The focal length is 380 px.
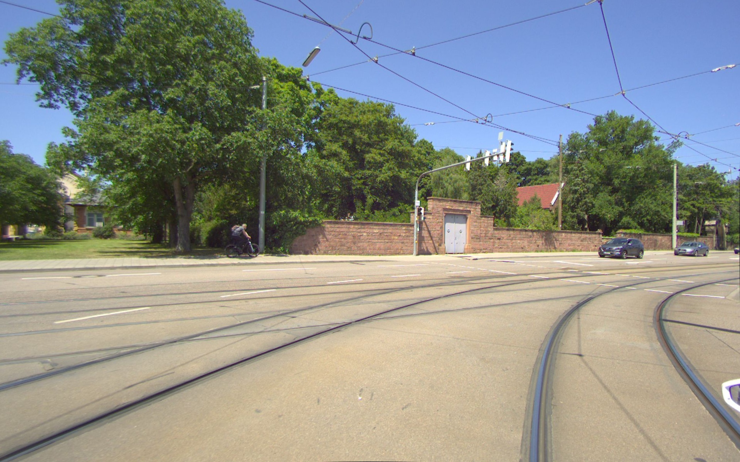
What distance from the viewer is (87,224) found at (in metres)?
53.7

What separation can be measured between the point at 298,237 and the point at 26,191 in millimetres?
26188

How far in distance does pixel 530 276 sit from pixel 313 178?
14779mm

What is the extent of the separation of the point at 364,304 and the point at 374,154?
21.1m

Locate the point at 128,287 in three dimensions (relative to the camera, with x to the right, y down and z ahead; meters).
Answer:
(-6.40, 1.36, 9.95)

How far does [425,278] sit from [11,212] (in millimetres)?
36007

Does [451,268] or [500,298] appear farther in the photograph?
[451,268]

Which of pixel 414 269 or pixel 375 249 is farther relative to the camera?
pixel 375 249

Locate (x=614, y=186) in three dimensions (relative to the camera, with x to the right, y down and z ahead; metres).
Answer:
(38.99, -7.29, 61.15)

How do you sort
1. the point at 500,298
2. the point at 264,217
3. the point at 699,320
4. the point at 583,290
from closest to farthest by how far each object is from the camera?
the point at 699,320
the point at 500,298
the point at 583,290
the point at 264,217

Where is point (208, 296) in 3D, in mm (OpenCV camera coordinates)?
(-3885, 1427, 8957)

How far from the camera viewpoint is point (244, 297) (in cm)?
886

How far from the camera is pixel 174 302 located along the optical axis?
8.13 metres

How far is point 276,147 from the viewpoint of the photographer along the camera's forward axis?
66.6 ft

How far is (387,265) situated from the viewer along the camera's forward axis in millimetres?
17188

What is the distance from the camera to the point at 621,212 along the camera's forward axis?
189 ft

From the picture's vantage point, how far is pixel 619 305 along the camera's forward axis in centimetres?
847

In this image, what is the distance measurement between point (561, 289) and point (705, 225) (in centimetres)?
6150

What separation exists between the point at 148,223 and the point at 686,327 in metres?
34.4

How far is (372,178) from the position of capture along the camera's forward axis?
28.0 m

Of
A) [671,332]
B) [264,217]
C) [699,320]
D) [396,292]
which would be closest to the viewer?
[671,332]

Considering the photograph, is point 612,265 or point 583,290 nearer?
point 583,290

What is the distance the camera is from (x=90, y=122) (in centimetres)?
1565
